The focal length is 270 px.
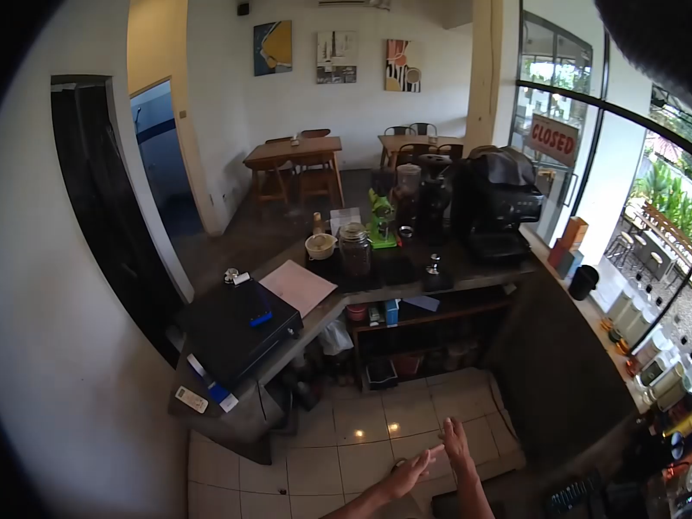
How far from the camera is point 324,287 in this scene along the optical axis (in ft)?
3.18

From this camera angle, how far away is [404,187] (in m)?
1.12

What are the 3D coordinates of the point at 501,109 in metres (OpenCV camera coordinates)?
(0.819, -0.827, 1.088)

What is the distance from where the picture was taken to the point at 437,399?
4.316 feet

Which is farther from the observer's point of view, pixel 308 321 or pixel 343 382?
pixel 343 382

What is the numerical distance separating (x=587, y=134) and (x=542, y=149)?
26.08 inches

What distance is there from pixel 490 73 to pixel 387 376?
174.0 centimetres

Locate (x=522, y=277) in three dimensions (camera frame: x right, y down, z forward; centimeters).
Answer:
(79.0, 7.9, 100.3)

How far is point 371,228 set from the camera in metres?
1.21

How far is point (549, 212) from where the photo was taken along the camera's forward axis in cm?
170.8

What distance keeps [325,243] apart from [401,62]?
11.089 feet

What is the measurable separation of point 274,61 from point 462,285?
3767mm

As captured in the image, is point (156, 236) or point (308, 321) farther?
point (156, 236)

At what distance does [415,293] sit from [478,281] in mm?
283

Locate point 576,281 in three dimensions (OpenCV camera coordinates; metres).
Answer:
(0.940, 0.089, 0.785)

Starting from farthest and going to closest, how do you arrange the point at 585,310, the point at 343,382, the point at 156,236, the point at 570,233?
the point at 156,236 → the point at 343,382 → the point at 570,233 → the point at 585,310

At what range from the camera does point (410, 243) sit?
1.17 m

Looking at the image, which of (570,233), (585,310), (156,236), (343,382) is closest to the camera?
(585,310)

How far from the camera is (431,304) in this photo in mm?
1090

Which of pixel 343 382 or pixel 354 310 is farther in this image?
pixel 343 382

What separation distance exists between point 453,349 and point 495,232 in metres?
0.74

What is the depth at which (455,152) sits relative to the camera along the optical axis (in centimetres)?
260.3

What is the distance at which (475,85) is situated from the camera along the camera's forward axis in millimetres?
1166
